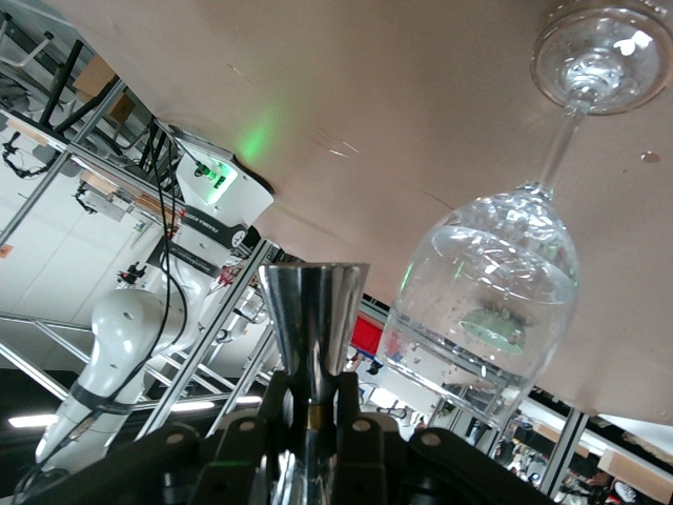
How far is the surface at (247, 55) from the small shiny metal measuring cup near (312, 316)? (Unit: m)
About 0.355 m
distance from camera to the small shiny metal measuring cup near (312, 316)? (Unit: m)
About 0.131 m
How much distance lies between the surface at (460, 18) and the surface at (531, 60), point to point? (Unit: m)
About 0.049 m
